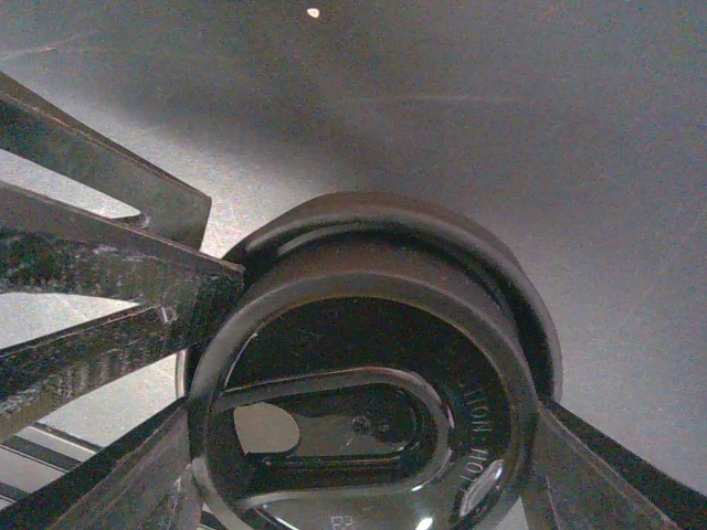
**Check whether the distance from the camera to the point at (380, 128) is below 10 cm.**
No

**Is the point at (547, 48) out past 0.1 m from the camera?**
Yes

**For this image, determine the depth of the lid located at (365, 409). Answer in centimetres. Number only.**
8.9

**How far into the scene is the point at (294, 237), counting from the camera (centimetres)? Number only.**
8.7

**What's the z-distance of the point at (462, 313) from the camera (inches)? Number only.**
3.0

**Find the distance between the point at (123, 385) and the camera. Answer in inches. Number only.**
8.1

